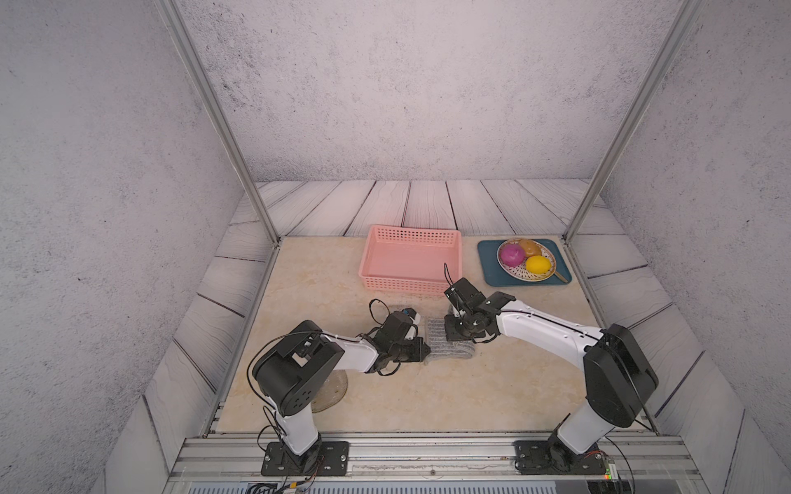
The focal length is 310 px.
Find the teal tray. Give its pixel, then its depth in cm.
(487, 250), 117.7 cm
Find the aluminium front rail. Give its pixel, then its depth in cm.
(463, 459), 75.7 cm
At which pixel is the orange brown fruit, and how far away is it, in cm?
(529, 247), 111.8 cm
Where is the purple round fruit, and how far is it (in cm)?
(511, 254), 108.9 cm
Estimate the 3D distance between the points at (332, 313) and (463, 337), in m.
0.458
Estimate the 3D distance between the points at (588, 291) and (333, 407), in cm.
93.9
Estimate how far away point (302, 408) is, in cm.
49.8
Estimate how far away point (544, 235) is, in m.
1.263
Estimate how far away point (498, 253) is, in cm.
112.6
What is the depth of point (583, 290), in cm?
108.3
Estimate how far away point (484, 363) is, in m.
0.905
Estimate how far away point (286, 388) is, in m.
0.468
